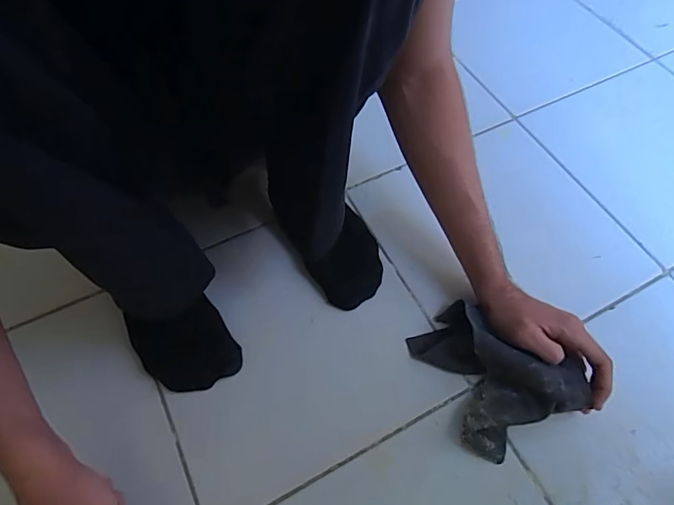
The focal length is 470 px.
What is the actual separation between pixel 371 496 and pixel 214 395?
0.19 meters

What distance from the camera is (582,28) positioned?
0.87m

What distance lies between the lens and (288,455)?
0.48 m

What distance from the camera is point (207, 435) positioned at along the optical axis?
19.22 inches

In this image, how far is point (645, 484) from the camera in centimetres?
46.7

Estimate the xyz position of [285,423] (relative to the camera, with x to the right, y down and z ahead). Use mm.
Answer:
(-54, 179, 498)

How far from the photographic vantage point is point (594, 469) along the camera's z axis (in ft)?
1.54

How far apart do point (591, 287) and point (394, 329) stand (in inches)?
10.88

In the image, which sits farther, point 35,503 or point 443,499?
point 443,499

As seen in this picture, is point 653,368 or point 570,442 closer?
point 570,442

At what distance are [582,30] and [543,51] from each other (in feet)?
0.24

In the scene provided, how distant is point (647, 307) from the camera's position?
0.58 m

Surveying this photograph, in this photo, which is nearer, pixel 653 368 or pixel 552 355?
pixel 552 355

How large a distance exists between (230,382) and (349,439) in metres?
0.14

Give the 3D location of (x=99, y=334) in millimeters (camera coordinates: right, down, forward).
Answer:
(-285, 98, 574)

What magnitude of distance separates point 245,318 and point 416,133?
276 millimetres

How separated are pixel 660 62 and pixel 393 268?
1.992 ft

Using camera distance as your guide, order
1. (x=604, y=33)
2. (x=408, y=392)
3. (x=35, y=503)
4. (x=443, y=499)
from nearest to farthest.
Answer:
(x=35, y=503), (x=443, y=499), (x=408, y=392), (x=604, y=33)

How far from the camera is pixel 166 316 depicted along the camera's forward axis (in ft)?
1.35

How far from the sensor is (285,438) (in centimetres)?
49.1

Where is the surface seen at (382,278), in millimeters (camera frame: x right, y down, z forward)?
(56, 31, 570)

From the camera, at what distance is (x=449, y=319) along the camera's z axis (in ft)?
1.77

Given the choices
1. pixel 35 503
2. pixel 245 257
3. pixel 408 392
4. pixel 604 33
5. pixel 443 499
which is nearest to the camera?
pixel 35 503
